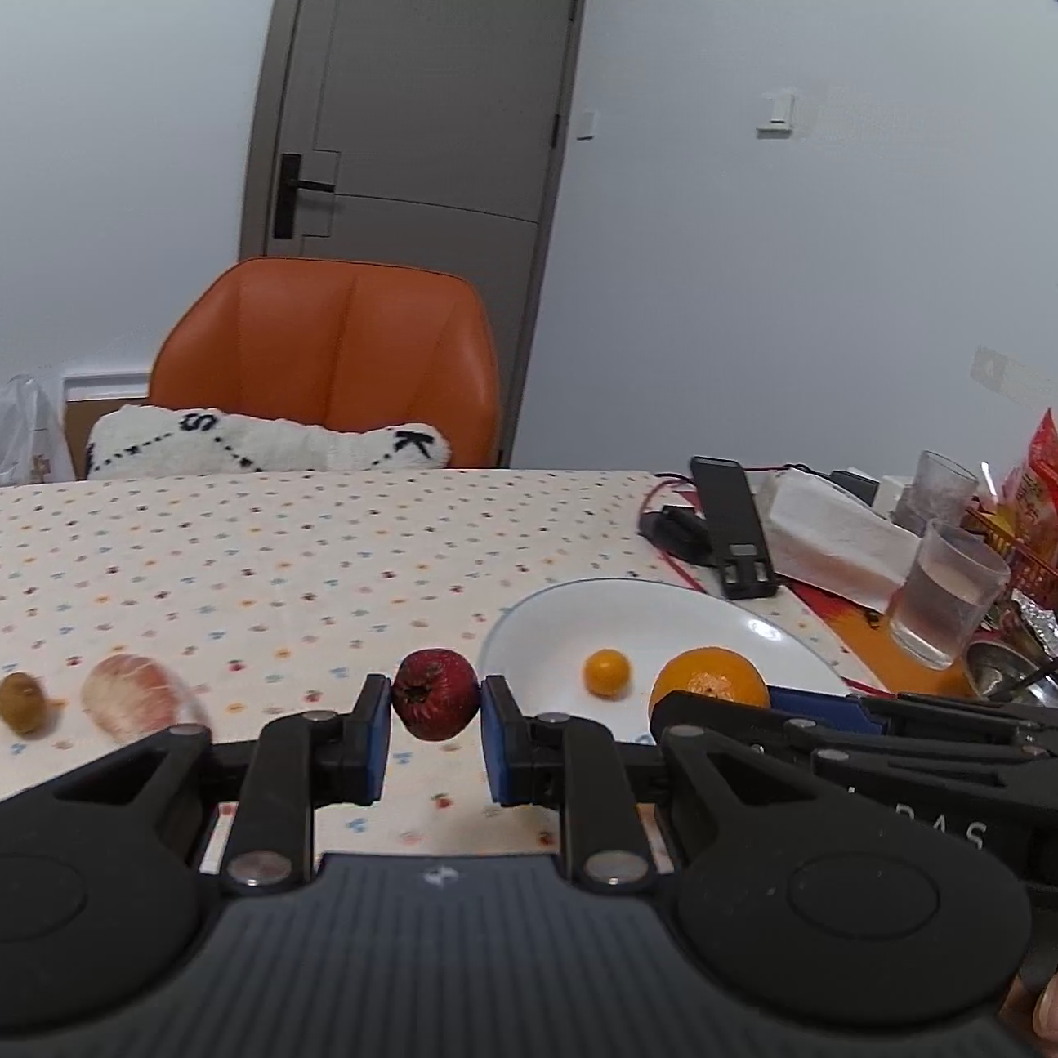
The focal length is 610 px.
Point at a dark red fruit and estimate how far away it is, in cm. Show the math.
Position in the image: (435, 695)
Edges: (435, 648), (435, 742)
Size in the image = 742 - 648 = 94 px
Actual size ≈ 2.5 cm
Depth = focal length × actual size / size in the image = 610 × 2.5 / 94 = 16.2 cm
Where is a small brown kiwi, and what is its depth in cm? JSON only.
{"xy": [23, 703], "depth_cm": 21.5}
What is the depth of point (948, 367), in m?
0.623
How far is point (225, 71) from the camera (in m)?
1.137
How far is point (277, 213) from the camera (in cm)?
138.7
